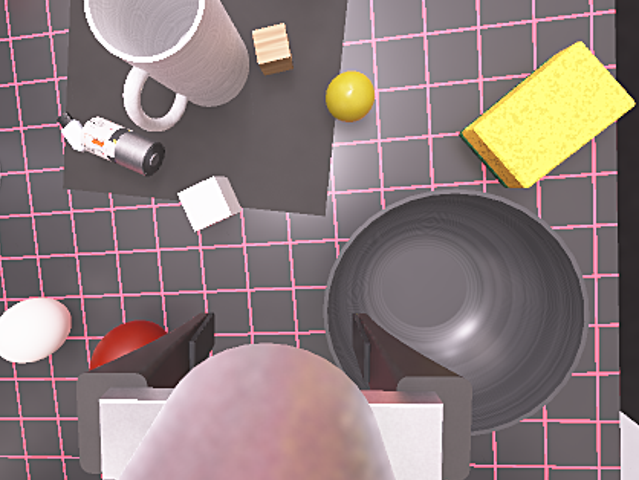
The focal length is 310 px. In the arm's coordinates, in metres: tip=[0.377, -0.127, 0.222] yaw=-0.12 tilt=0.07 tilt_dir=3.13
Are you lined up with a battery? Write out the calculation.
Battery: at (123, 145)
Spot straight below the gripper: (303, 257)
Gap right in the image ≈ -0.152 m
Gap up in the image ≈ 0.102 m
Image right, in the arm's axes = (cos(yaw), sin(yaw)) = (cos(-0.12), sin(-0.12)) = (0.993, -0.120)
Image up, in the arm's axes = (-sin(yaw), cos(yaw)) = (0.120, 0.993)
Move = gap right * image right + gap up * image up = -0.152 * (0.993, -0.120) + 0.102 * (0.120, 0.993) = (-0.139, 0.120) m
New position = tip + move = (0.377, -0.127) + (-0.139, 0.120) = (0.238, -0.007) m
Distance to move = sqrt((-0.139)^2 + 0.120^2) = 0.184 m
Lined up (within 0.02 m)? 0.184 >= 0.02, so no
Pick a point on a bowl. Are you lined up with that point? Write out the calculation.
Bowl: at (465, 297)
Spot straight below the gripper: (303, 257)
Gap right in the image ≈ 0.143 m
Gap up in the image ≈ -0.032 m
Image right, in the arm's axes = (cos(yaw), sin(yaw)) = (cos(-0.12), sin(-0.12)) = (0.993, -0.120)
Image up, in the arm's axes = (-sin(yaw), cos(yaw)) = (0.120, 0.993)
Move = gap right * image right + gap up * image up = 0.143 * (0.993, -0.120) + (-0.032) * (0.120, 0.993) = (0.138, -0.049) m
New position = tip + move = (0.377, -0.127) + (0.138, -0.049) = (0.515, -0.176) m
Distance to move = sqrt(0.138^2 + (-0.049)^2) = 0.146 m
Lined up (within 0.02 m)? 0.146 >= 0.02, so no
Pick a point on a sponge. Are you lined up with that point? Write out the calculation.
Sponge: at (546, 116)
Spot straight below the gripper: (303, 257)
Gap right in the image ≈ 0.185 m
Gap up in the image ≈ 0.118 m
Image right, in the arm's axes = (cos(yaw), sin(yaw)) = (cos(-0.12), sin(-0.12)) = (0.993, -0.120)
Image up, in the arm's axes = (-sin(yaw), cos(yaw)) = (0.120, 0.993)
Move = gap right * image right + gap up * image up = 0.185 * (0.993, -0.120) + 0.118 * (0.120, 0.993) = (0.198, 0.095) m
New position = tip + move = (0.377, -0.127) + (0.198, 0.095) = (0.575, -0.032) m
Distance to move = sqrt(0.198^2 + 0.095^2) = 0.220 m
Lined up (within 0.02 m)? 0.220 >= 0.02, so no
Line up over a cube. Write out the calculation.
Cube: at (210, 202)
Spot straight below the gripper: (303, 257)
Gap right in the image ≈ -0.075 m
Gap up in the image ≈ 0.053 m
Image right, in the arm's axes = (cos(yaw), sin(yaw)) = (cos(-0.12), sin(-0.12)) = (0.993, -0.120)
Image up, in the arm's axes = (-sin(yaw), cos(yaw)) = (0.120, 0.993)
Move = gap right * image right + gap up * image up = -0.075 * (0.993, -0.120) + 0.053 * (0.120, 0.993) = (-0.068, 0.062) m
New position = tip + move = (0.377, -0.127) + (-0.068, 0.062) = (0.309, -0.065) m
Distance to move = sqrt((-0.068)^2 + 0.062^2) = 0.092 m
Lined up before moving (within 0.02 m)? 0.092 >= 0.02, so no
